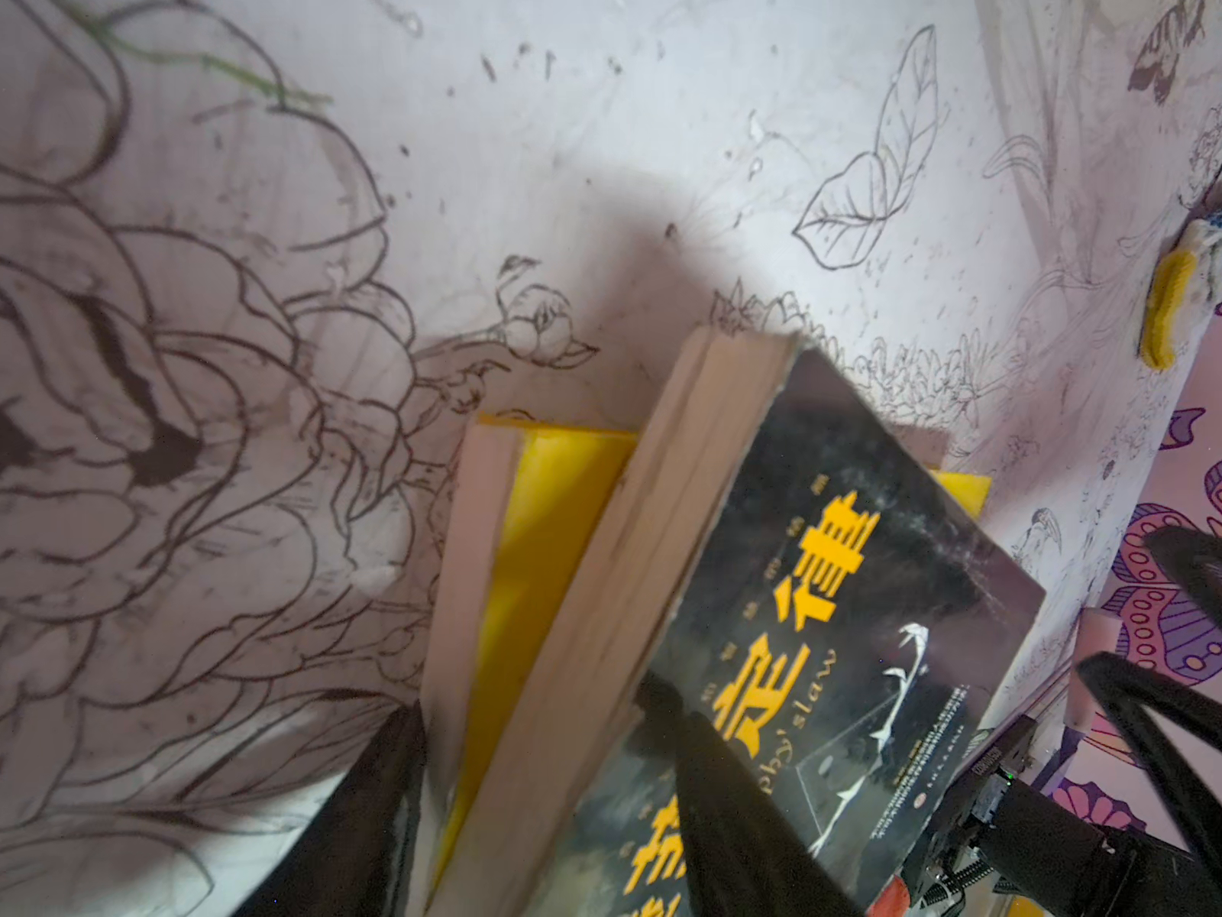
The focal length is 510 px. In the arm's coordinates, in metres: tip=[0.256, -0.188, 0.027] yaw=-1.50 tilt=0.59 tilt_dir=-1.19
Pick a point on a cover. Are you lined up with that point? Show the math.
Cover: pixel (855, 613)
Where the gripper would land: (544, 744)
Offset right in the picture: about 0.074 m
Offset up in the picture: about 0.009 m
Picture right, in the arm's axes = (cos(yaw), sin(yaw)) = (cos(-1.50), sin(-1.50)) = (0.071, -0.997)
Picture up, in the arm's axes = (-sin(yaw), cos(yaw)) = (0.997, 0.071)
Move = offset right * picture right + offset up * picture up = 0.074 * (0.071, -0.997) + 0.009 * (0.997, 0.071) = (0.014, -0.073) m
Goal = tip + move = (0.256, -0.188) + (0.014, -0.073) = (0.270, -0.261) m
Length of the move = sqrt(0.014^2 + (-0.073)^2) = 0.074 m
Lined up (within 0.02 m)? 0.074 >= 0.02, so no
